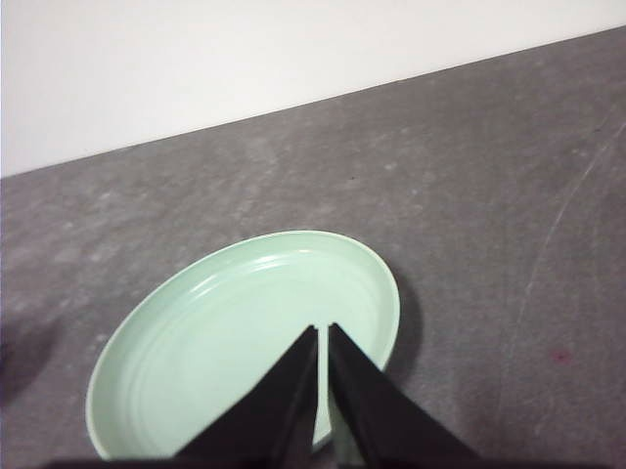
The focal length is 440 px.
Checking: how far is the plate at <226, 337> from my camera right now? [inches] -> About 12.3 inches from the camera.
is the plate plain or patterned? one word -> Plain
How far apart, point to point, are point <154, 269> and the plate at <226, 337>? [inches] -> 5.8 inches
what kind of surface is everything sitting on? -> It's a dark, brownish-grey flat surface with some scuffs and marks.
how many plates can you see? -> There is one plate.
